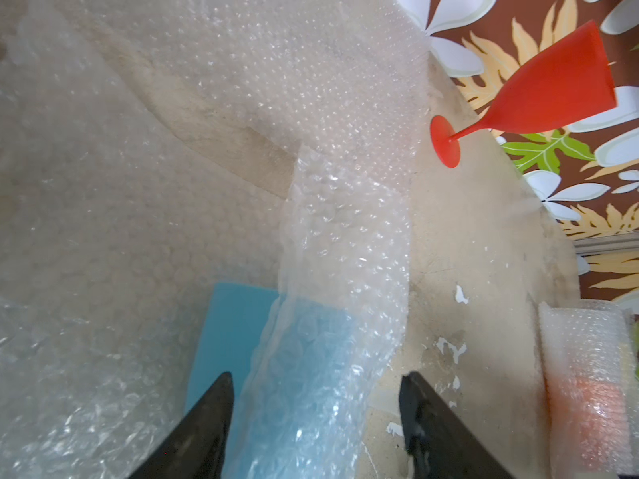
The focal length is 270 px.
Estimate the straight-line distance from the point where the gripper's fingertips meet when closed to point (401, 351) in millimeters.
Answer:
199

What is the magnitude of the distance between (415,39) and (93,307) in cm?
47.3

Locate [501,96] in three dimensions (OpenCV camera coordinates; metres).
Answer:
(0.214, -0.158, 0.314)

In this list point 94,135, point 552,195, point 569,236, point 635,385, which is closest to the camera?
point 94,135

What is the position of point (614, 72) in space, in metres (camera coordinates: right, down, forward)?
(0.455, -0.242, 0.409)

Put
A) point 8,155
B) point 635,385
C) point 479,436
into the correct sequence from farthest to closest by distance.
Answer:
point 635,385 > point 479,436 > point 8,155

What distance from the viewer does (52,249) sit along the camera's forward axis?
0.446ft

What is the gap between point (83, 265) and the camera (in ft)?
0.465

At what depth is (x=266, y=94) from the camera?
22.3cm

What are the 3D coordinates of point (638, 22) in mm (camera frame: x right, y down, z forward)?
(429, -274, 356)

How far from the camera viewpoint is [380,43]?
1.096 ft

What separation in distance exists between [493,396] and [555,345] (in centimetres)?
18.4

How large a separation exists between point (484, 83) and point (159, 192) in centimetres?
55.0

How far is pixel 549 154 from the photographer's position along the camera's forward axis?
556 millimetres

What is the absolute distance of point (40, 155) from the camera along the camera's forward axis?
5.45 inches

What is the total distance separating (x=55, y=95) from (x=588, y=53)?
1.345 feet

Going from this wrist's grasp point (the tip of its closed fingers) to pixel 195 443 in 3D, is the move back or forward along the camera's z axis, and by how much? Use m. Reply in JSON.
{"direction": "back", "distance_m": 0.029}

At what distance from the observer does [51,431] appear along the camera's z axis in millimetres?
126

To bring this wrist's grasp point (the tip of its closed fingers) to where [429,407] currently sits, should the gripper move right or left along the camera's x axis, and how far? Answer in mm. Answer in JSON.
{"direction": "right", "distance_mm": 31}

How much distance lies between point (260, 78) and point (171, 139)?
92 mm

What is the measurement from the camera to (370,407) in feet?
0.772

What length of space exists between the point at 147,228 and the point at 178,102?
0.084 m

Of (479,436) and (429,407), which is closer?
(429,407)

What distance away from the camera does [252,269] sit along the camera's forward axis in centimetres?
19.4

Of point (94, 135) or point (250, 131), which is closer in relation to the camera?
point (94, 135)

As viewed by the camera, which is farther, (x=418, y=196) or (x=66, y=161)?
(x=418, y=196)

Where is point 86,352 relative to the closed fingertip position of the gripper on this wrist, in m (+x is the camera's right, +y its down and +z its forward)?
(-0.119, 0.004, 0.042)
